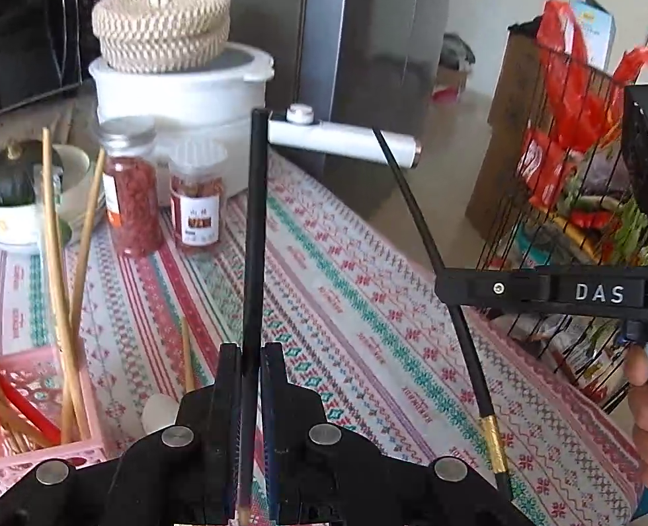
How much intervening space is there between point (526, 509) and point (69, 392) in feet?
1.121

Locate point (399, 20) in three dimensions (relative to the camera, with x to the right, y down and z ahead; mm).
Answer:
(184, -518, 761)

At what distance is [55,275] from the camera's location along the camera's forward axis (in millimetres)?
184

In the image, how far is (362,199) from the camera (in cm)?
100.0

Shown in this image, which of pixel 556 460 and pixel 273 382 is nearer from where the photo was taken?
pixel 273 382

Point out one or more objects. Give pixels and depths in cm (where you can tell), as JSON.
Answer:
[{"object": "white pot", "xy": [192, 96], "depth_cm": 38.8}, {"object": "squash", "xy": [19, 196], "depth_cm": 33.7}, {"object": "pink perforated utensil basket", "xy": [47, 457]}, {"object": "wire rack", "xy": [568, 202]}, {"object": "black chopstick", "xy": [254, 235], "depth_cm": 13.0}]

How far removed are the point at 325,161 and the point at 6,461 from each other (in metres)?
0.643

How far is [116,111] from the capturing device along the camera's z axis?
39.4 cm

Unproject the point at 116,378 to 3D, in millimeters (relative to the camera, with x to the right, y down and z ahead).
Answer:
(-169, 99, 295)

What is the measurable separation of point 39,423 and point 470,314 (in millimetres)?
408

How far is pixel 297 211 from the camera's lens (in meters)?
0.534

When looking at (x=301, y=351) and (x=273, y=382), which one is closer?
(x=273, y=382)

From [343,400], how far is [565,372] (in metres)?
0.289

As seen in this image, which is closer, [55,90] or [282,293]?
[282,293]

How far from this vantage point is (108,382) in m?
0.290

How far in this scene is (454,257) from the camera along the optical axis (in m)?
1.099

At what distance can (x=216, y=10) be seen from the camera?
0.357 m

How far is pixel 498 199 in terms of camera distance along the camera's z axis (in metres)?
1.107
